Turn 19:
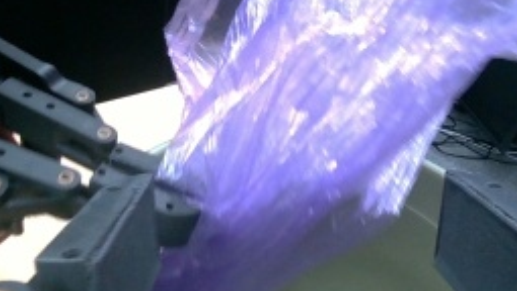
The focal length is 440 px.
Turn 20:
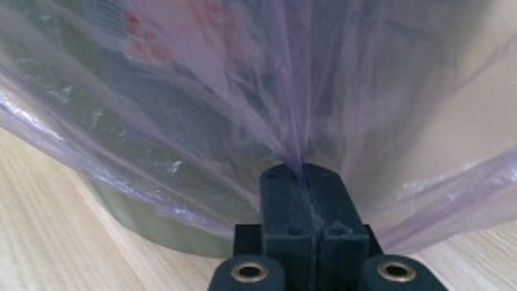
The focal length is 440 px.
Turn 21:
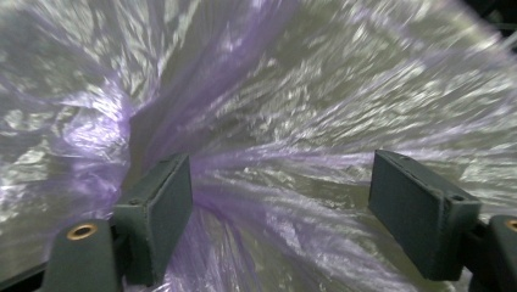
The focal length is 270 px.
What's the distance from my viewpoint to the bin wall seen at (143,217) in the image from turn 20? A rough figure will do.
6 inches.
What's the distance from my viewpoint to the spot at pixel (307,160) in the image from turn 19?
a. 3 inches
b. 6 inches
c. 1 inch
b. 6 inches
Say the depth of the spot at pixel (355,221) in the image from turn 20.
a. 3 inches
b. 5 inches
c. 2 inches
a. 3 inches
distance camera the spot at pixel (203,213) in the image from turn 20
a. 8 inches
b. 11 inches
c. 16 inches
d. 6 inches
d. 6 inches
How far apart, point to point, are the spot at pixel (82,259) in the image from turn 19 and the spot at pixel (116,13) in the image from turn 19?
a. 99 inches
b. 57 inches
b. 57 inches
